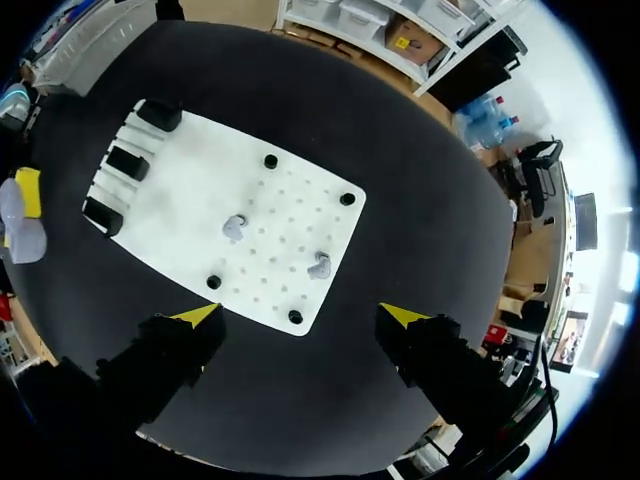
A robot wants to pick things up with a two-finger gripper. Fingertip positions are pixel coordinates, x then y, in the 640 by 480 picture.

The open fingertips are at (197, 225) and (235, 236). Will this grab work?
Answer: No

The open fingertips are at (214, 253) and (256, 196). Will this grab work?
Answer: Yes

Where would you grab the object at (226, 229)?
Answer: [[217, 221], [258, 230]]

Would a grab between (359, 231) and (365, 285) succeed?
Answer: No

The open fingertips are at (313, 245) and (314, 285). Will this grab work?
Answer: Yes

